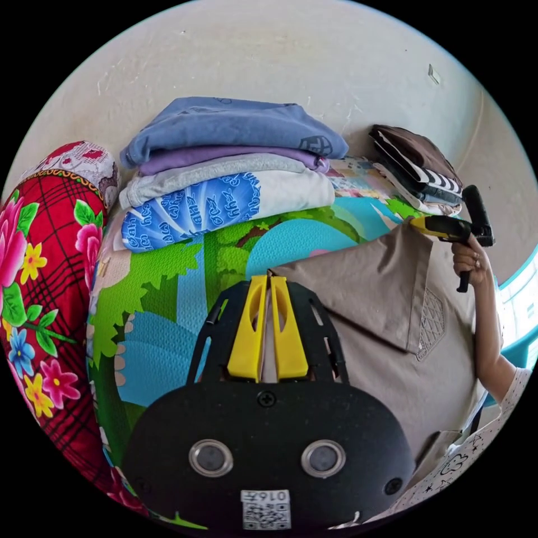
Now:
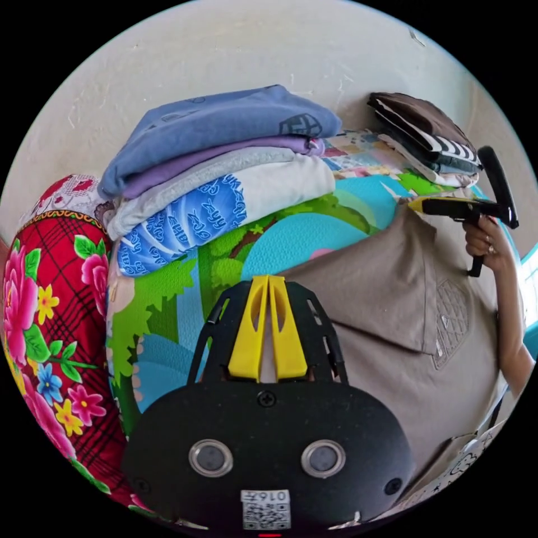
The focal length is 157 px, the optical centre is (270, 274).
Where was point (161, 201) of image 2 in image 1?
[183, 181]
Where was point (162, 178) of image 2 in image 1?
[184, 162]
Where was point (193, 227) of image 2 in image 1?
[209, 211]
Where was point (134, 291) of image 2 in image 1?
[129, 267]
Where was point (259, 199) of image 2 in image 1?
[273, 199]
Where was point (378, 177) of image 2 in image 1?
[369, 199]
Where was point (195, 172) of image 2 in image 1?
[221, 162]
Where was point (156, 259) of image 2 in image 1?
[165, 236]
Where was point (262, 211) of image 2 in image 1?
[272, 210]
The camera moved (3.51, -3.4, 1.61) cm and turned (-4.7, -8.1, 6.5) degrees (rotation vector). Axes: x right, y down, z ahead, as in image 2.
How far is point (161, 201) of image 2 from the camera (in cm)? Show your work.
Match in image 1: (183, 181)
Lens distortion: too large to triangulate
Estimated depth ≈ 16.7 cm
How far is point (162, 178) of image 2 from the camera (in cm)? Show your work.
Match in image 1: (184, 162)
Lens distortion: too large to triangulate
Estimated depth ≈ 17.9 cm
